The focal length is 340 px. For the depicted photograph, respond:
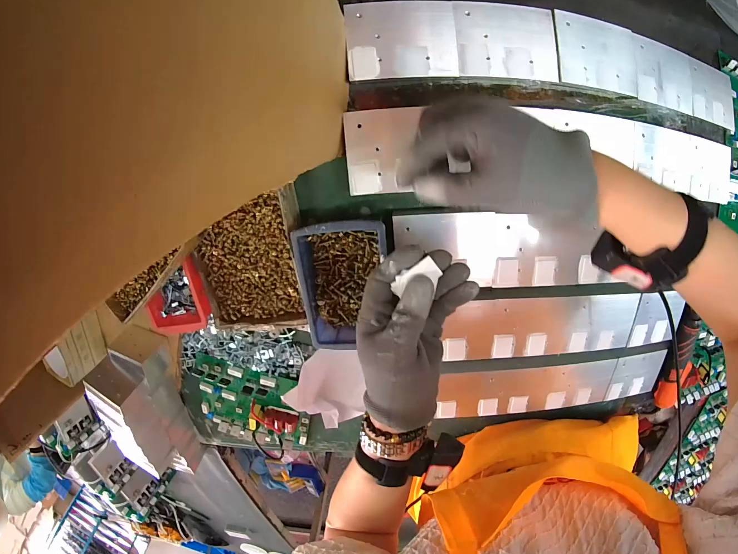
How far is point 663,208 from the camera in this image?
0.509ft

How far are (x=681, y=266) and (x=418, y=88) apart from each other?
291 millimetres

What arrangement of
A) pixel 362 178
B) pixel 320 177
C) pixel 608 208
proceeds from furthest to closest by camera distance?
pixel 320 177 → pixel 362 178 → pixel 608 208

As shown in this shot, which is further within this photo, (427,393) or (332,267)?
(332,267)

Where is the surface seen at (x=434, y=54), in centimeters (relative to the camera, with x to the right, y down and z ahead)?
(6.1, -21.4, 27.5)

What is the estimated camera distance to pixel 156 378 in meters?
0.474

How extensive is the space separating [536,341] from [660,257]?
9.27 inches

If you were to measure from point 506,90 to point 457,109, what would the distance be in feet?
0.545

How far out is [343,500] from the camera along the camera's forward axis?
12.71 inches

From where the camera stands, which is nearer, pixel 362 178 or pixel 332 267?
pixel 362 178

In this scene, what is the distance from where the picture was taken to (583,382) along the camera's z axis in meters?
0.407

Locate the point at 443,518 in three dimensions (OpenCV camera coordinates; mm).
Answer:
(58, 195, 221)

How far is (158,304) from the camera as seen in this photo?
0.404m

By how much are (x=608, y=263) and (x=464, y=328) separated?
11.25 inches

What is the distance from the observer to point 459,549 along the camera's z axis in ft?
0.593

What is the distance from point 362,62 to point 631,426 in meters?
0.641

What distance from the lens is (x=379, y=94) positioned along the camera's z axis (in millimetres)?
320

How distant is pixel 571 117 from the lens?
0.916 feet

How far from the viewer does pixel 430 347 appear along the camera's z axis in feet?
0.944

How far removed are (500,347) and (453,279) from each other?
173 millimetres

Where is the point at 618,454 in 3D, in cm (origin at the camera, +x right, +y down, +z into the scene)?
(35.7, 25.5, 34.5)

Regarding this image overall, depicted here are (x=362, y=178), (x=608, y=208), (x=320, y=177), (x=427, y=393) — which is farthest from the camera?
(x=320, y=177)

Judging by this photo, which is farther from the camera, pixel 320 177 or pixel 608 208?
pixel 320 177
